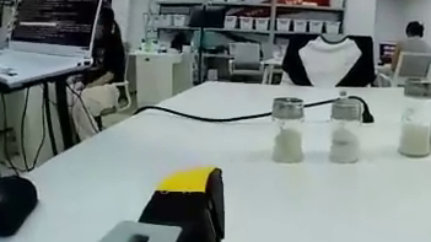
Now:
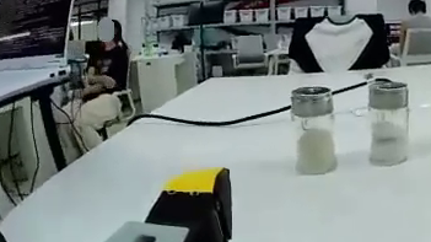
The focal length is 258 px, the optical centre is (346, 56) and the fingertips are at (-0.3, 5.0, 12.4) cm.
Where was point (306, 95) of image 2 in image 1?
[284, 102]
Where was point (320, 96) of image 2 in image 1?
[294, 105]
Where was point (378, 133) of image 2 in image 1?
[337, 138]
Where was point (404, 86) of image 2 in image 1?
[361, 104]
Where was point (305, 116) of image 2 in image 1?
[282, 118]
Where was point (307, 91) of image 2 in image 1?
[285, 100]
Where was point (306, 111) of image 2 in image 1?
[283, 115]
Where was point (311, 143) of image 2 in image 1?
[284, 140]
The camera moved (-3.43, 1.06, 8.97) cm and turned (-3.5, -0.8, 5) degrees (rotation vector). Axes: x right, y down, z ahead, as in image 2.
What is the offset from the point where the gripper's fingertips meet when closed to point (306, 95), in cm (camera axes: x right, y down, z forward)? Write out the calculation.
Match in image 1: (284, 102)
Lens distortion: too large to triangulate
Estimated depth ≈ 25.4 cm
Right of the camera = (x − centre x) × depth / focal length = (306 − 346) × 25.4 / 258 = -3.9 cm
Down from the camera = (y − centre y) × depth / focal length = (95 − 56) × 25.4 / 258 = 3.8 cm
From the fingertips = (right, down, depth) − fingertips = (-3.9, 3.8, 25.4) − (-0.3, 5.0, 12.4) = (-3.6, -1.2, 13.0) cm
Would the fingertips close on that exact spot? no
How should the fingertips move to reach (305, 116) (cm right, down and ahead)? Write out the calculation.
Match in image 1: (282, 118)
Lens distortion: too large to triangulate
Estimated depth ≈ 25.1 cm
Right of the camera = (x − centre x) × depth / focal length = (305 − 346) × 25.1 / 258 = -4.0 cm
Down from the camera = (y − centre y) × depth / focal length = (116 − 56) × 25.1 / 258 = 5.8 cm
From the fingertips = (right, down, depth) − fingertips = (-4.0, 5.8, 25.1) − (-0.3, 5.0, 12.4) = (-3.7, 0.8, 12.7) cm
Would the fingertips close on that exact spot? no
